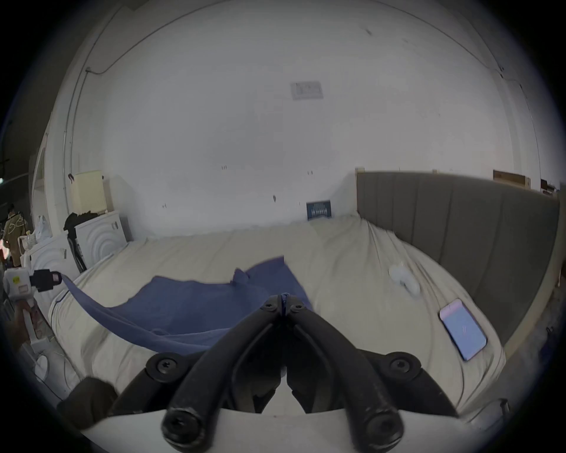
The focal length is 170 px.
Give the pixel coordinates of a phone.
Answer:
(462, 329)

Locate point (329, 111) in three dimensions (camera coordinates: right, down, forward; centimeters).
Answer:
(34.0, -83.9, 101.1)

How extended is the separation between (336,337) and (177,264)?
821 mm

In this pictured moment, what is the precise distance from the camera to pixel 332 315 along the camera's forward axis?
35.1cm

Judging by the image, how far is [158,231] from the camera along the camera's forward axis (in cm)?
131.4

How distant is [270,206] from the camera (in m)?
1.22

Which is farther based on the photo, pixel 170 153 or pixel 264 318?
pixel 170 153

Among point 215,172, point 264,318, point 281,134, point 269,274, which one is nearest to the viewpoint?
point 264,318

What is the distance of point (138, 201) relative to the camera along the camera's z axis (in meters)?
1.23

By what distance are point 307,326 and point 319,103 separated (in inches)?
52.95

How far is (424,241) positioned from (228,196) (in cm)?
121.0

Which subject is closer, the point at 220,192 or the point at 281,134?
the point at 281,134

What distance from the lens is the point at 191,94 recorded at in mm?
951

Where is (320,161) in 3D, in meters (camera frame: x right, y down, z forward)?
(0.271, -0.467, 1.123)

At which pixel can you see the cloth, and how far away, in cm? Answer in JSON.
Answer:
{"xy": [189, 303], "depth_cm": 42.8}

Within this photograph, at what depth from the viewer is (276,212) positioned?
1.24 metres

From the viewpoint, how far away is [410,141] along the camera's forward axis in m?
1.03

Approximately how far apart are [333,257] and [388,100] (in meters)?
1.39

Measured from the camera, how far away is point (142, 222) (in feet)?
4.25
